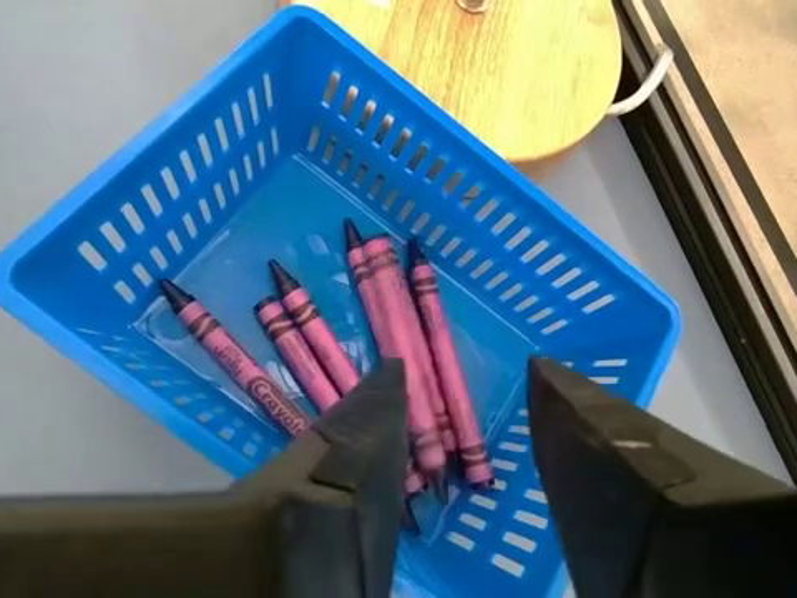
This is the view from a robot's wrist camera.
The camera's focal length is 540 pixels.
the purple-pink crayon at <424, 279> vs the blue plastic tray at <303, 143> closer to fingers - the purple-pink crayon
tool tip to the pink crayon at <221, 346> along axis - 0.058 m
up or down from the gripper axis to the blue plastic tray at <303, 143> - up
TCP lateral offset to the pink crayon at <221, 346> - 0.071 m to the left
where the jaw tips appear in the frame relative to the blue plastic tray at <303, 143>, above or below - below
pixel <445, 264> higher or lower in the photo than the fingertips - higher
